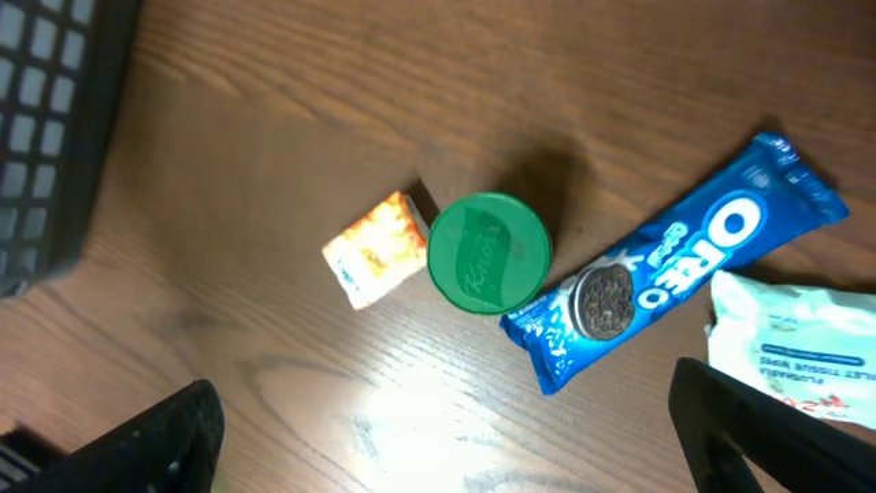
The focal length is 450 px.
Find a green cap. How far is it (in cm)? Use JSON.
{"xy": [487, 234], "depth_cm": 23.4}
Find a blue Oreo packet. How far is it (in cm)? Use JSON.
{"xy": [764, 200], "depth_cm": 24.7}
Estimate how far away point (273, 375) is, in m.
0.37
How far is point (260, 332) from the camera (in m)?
0.37
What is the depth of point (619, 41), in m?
0.29
